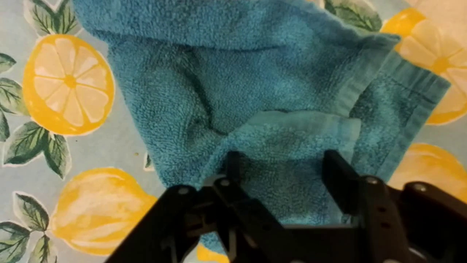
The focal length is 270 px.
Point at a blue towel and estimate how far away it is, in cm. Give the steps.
Position in the image: (255, 80)
Endpoints: (108, 53), (408, 147)
Span in the image = sqrt((408 - 108)^2 + (147 - 53)^2) = 314 px
Real span ≈ 20.7 cm
Depth = focal length * real span / span in the image = 270 * 20.7 / 314 = 17.8 cm
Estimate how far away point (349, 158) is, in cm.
16.9
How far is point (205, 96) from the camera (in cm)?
18.4
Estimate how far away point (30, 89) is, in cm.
21.1
